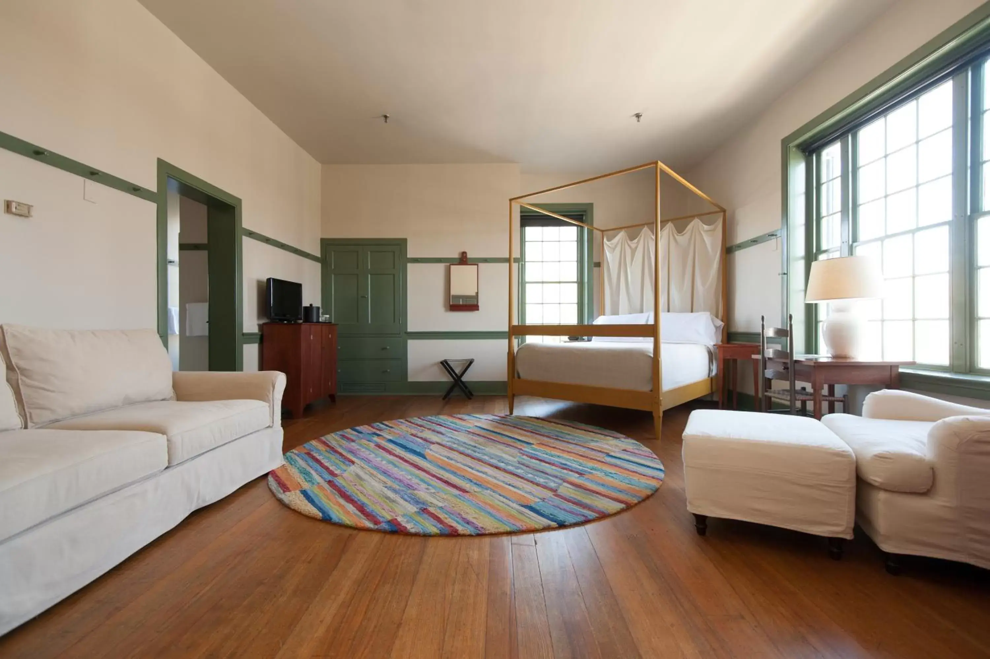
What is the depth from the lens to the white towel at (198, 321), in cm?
415.6
